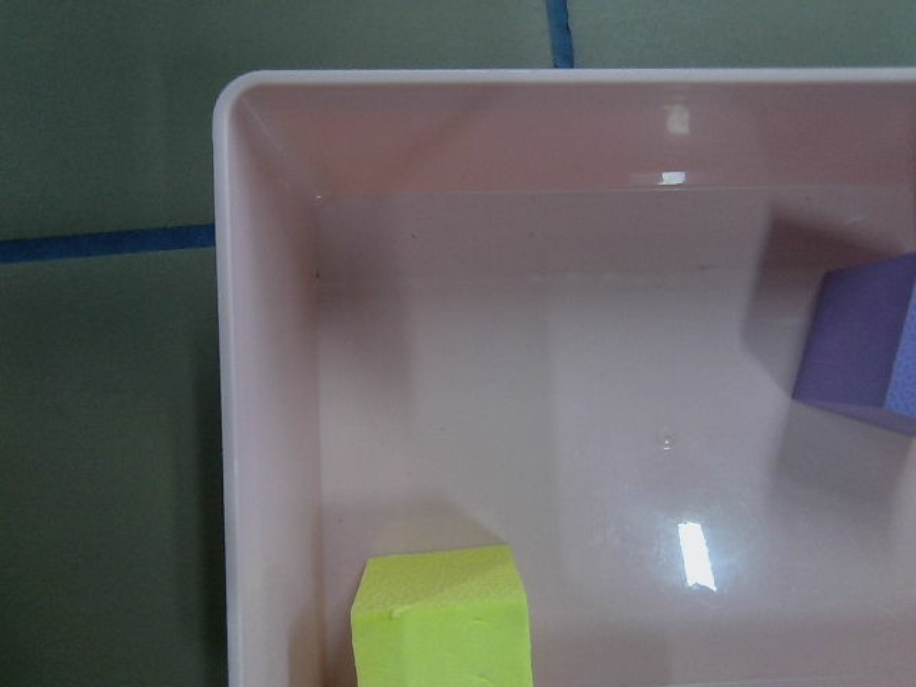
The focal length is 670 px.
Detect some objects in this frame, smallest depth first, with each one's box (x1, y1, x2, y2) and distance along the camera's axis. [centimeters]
yellow-green foam block: [351, 545, 532, 687], 22.9 cm
purple foam block: [793, 253, 916, 435], 26.2 cm
pink plastic bin: [213, 70, 916, 687], 29.5 cm

